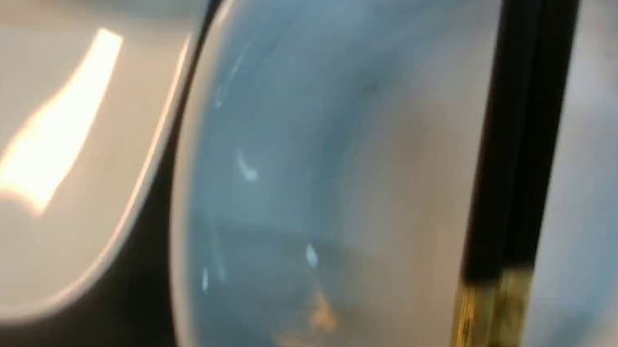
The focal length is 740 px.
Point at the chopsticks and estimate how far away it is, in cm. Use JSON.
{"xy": [521, 120], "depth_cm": 13.5}
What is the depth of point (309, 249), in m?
0.164
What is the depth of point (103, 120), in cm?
16.0
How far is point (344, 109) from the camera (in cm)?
15.5
